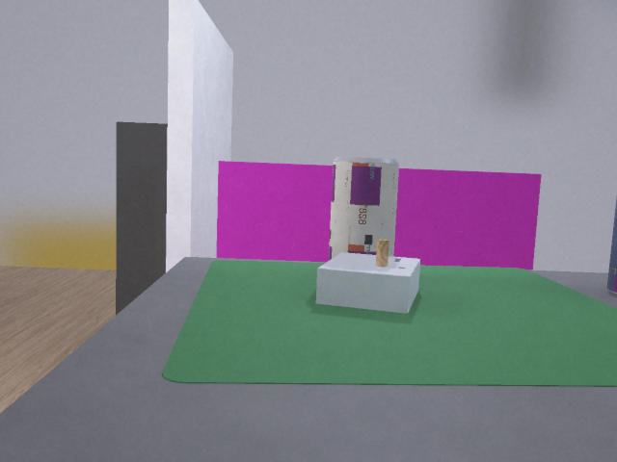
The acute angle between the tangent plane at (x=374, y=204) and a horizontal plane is 90°.
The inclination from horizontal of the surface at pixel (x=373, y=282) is 90°.
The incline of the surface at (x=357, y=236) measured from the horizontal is 90°.
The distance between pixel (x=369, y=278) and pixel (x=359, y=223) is 11 cm.
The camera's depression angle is 7°.
